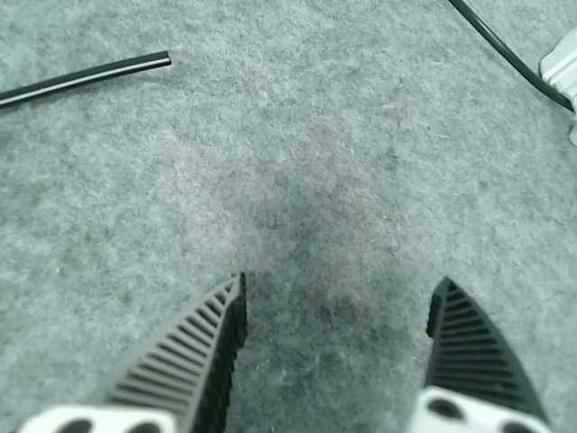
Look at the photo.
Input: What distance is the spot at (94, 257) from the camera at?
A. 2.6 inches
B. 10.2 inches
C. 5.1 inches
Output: C
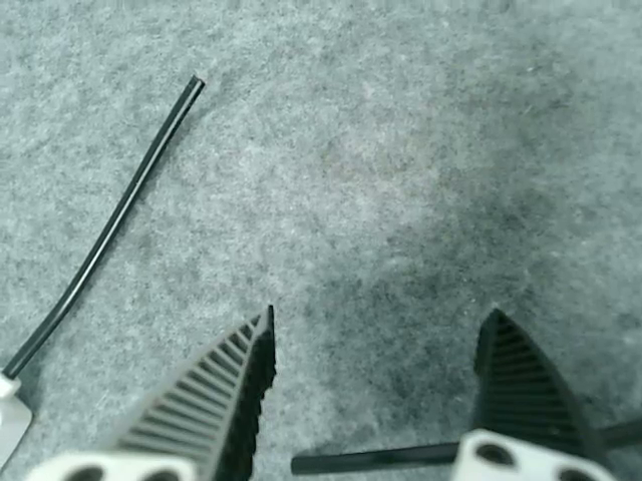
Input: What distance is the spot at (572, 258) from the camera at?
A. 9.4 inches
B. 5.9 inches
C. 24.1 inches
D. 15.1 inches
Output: B
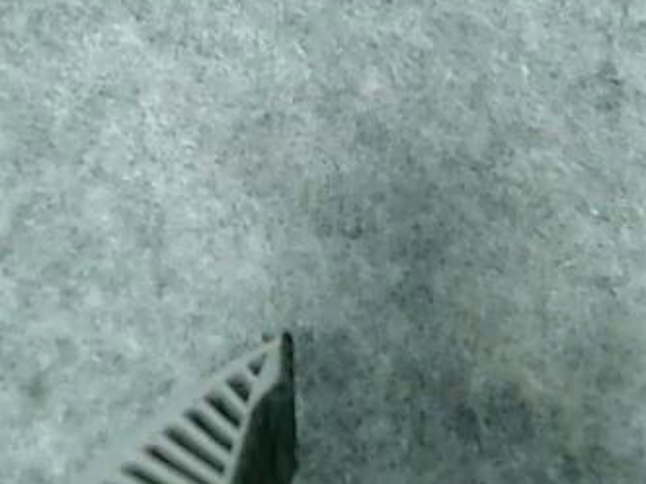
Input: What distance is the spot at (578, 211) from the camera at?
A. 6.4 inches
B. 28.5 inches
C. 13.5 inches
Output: A
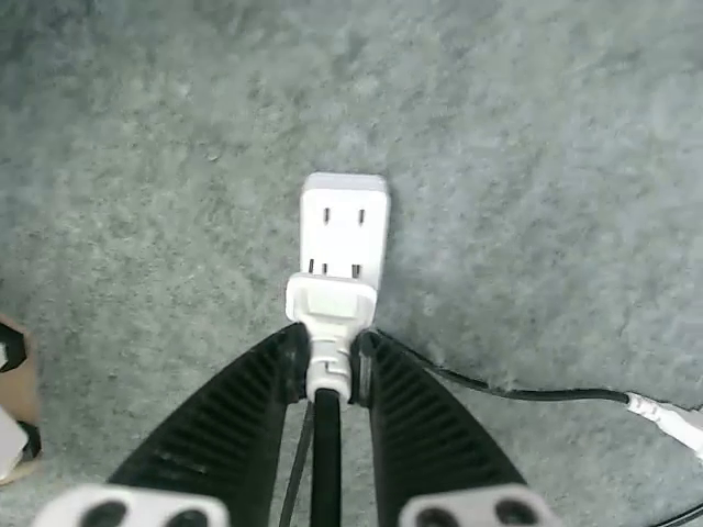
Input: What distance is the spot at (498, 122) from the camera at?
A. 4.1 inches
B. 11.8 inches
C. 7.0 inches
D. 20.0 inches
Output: C
